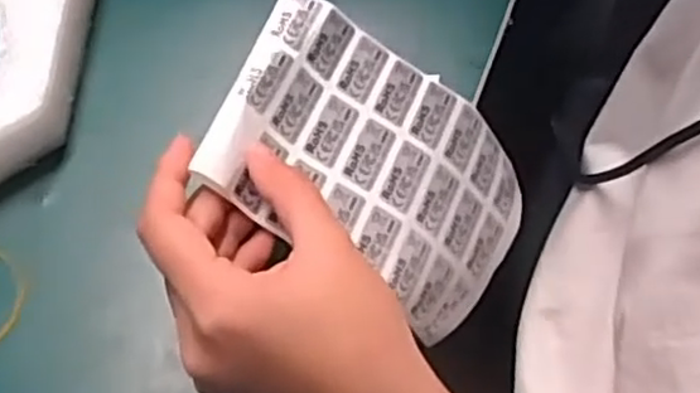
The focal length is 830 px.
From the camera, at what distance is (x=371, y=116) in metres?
0.361

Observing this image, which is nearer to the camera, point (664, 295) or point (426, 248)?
point (664, 295)

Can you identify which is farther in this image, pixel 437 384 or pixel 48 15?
pixel 48 15

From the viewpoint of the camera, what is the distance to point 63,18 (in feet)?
1.169

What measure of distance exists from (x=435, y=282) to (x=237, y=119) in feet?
0.370

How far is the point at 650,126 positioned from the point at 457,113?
0.102 m

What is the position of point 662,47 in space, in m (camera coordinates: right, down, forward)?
(0.139, -0.066, 0.366)

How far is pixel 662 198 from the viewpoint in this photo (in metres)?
0.335

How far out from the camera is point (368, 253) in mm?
343

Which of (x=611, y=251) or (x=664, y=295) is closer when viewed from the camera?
(x=664, y=295)

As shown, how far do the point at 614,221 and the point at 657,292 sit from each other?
106mm

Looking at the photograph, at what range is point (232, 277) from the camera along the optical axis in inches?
11.13

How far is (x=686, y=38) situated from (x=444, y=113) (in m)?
0.107

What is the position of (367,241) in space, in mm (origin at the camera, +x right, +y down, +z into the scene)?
(7, 18, 344)

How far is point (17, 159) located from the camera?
1.163 feet

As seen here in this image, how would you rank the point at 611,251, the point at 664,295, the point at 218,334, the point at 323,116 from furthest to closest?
the point at 611,251 > the point at 323,116 > the point at 664,295 > the point at 218,334

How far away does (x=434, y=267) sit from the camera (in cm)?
36.1

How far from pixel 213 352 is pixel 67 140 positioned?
0.146 metres

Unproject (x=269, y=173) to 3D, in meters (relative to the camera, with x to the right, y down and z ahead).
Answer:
(-0.031, -0.009, 0.315)

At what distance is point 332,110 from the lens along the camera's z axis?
35.5 centimetres

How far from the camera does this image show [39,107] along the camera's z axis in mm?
344

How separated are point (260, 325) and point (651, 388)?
15.3cm

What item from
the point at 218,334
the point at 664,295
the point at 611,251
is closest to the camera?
the point at 218,334
